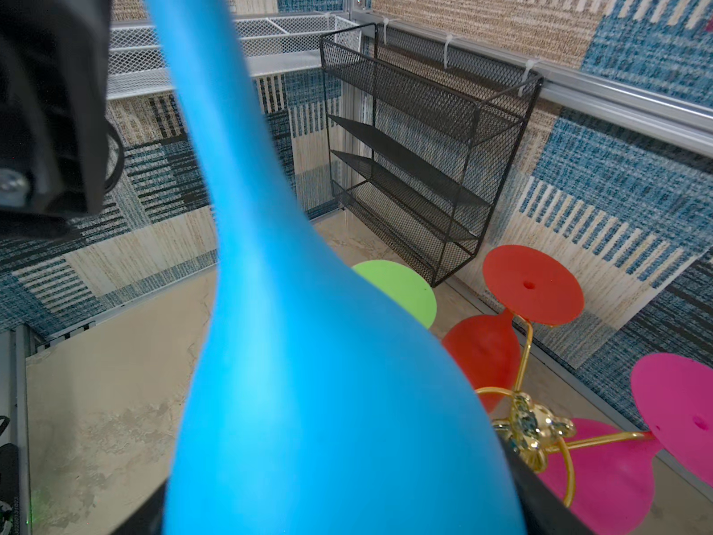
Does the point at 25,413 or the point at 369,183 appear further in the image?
the point at 369,183

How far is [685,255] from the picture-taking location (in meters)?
0.371

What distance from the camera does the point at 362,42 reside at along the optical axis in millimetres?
556

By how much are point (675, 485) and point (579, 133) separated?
475mm

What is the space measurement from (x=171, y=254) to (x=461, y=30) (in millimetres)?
670

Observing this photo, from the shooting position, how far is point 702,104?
29.2 cm

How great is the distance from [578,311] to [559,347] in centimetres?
40.0

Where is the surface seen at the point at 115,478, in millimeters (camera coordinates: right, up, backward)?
(-321, -263, -399)

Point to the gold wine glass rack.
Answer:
(525, 353)

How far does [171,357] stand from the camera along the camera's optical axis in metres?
0.516

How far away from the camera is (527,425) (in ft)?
0.493

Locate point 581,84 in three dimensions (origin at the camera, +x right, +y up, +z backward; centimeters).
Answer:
(25.4, 19.4, -34.2)

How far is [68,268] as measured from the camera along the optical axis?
1.773 ft

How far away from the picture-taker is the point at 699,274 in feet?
1.212

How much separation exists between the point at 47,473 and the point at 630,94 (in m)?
0.822

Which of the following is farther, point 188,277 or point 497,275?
point 188,277

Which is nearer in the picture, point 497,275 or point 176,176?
point 497,275

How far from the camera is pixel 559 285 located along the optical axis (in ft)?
0.789
